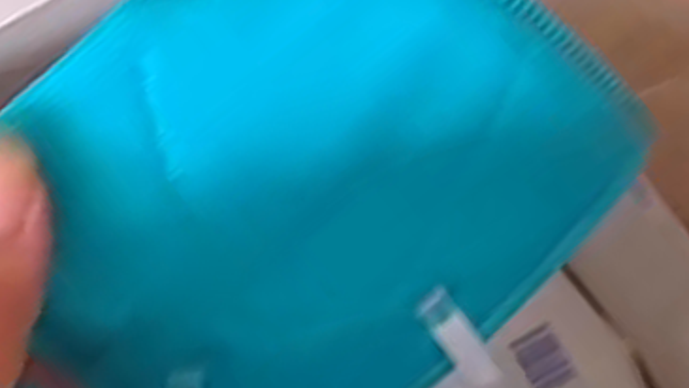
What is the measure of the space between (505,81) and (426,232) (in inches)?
1.35

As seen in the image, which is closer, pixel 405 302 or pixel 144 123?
pixel 144 123

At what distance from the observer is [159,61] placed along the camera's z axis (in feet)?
0.757

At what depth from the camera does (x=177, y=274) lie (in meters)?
0.251

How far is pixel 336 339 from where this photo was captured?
0.269m

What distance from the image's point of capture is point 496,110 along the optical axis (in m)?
0.259

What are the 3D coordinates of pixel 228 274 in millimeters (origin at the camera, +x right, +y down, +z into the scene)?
(-22, 15, 255)

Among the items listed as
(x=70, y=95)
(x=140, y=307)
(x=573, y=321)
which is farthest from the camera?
(x=573, y=321)

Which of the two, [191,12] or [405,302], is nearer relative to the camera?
[191,12]

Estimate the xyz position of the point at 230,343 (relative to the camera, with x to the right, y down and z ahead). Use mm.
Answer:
(-22, 30, 262)

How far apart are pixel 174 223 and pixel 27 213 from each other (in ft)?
0.106

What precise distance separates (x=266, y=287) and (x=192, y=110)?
0.137ft

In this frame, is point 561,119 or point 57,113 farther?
point 561,119

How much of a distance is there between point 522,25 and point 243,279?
0.072 meters

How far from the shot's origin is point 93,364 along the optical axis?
25.2cm

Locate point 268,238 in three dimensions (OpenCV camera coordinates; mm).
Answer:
(-14, 8, 254)

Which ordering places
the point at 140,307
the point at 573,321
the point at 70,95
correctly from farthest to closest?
the point at 573,321 → the point at 140,307 → the point at 70,95

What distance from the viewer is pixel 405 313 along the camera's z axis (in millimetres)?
271

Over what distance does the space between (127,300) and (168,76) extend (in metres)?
0.045

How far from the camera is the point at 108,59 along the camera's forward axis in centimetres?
22.8

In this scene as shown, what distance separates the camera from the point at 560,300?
1.676ft

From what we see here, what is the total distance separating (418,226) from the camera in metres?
0.265

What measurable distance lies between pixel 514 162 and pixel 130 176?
79 millimetres
